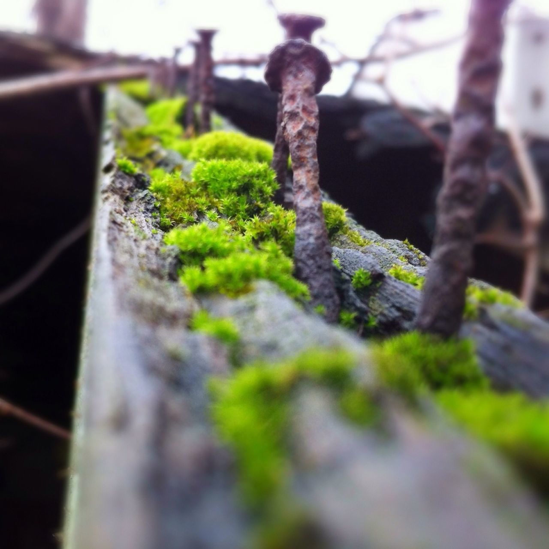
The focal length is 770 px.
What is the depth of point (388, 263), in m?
0.11
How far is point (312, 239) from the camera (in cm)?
10.5
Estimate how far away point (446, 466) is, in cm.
7.1
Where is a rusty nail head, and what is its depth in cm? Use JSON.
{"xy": [295, 59], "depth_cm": 11.1}
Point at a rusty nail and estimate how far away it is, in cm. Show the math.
Position in the image: (300, 137)
Edge pixels: (294, 41), (329, 320)
Apparent size = √((329 - 294)² + (320 - 41)²) = 281 px
Actual size ≈ 4.0 cm
Depth = focal length × actual size / apparent size = 770 × 4.0 / 281 = 11.0 cm
